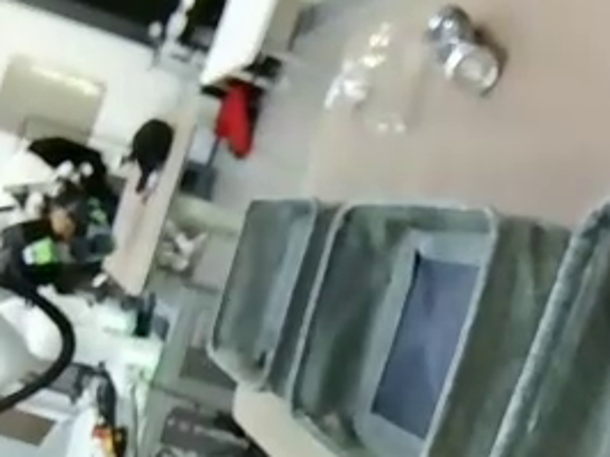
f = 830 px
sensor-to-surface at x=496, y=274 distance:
0.544 meters
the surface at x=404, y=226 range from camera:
0.803 meters
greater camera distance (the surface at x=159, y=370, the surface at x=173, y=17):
the surface at x=173, y=17
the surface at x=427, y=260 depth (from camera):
0.778 meters
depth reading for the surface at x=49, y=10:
6.006 meters
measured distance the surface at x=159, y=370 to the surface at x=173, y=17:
3.849 meters
